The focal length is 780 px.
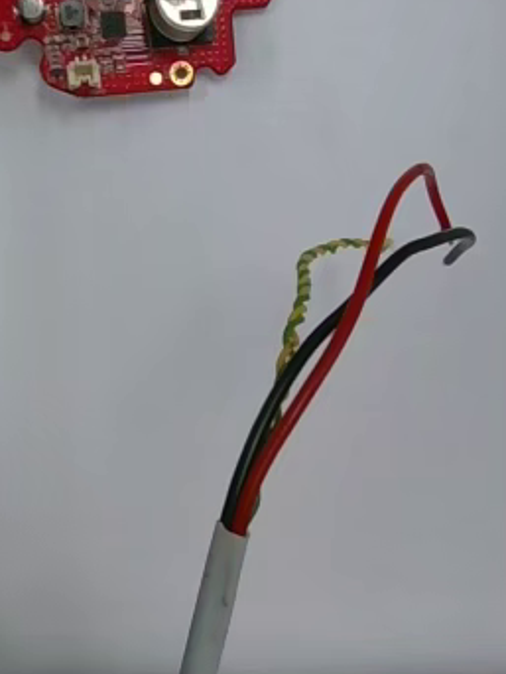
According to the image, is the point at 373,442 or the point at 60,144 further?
the point at 373,442

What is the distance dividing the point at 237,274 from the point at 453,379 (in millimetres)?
73

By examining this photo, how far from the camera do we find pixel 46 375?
0.22 m

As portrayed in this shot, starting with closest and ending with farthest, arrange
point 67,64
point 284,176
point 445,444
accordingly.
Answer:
point 67,64 < point 284,176 < point 445,444

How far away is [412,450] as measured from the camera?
0.24m

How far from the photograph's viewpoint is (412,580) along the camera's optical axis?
249 millimetres

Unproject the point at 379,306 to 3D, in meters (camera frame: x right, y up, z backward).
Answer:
(0.036, 0.009, -0.231)

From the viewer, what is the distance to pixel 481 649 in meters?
0.26

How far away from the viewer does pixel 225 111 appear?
0.22 metres

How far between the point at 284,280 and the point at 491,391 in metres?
0.07

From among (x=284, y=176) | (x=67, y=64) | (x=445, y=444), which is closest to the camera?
(x=67, y=64)

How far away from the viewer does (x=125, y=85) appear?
0.673 ft

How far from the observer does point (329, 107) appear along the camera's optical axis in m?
0.22

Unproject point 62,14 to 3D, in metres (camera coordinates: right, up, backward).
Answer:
(-0.048, 0.080, -0.194)

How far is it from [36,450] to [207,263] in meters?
0.07

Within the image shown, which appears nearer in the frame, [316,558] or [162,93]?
[162,93]

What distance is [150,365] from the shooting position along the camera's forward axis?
226 millimetres

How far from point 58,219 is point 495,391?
5.47 inches

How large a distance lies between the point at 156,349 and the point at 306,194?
0.06 meters

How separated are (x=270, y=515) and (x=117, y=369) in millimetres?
66

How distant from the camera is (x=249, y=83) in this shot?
0.706ft

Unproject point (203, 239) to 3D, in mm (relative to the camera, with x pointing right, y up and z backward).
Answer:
(-14, 27, -222)

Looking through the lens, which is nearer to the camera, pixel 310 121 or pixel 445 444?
pixel 310 121
